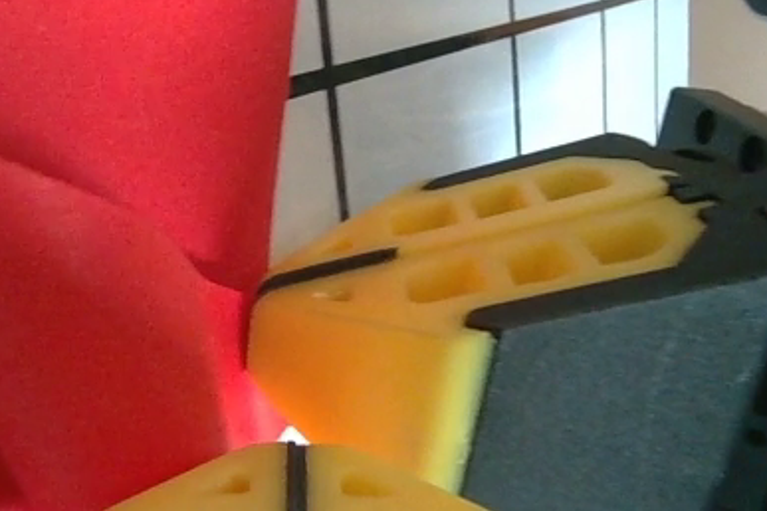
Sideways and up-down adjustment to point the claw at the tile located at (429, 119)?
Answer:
3 centimeters to the right, 1 centimeter up
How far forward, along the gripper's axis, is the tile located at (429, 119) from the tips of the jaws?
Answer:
roughly 11 centimeters
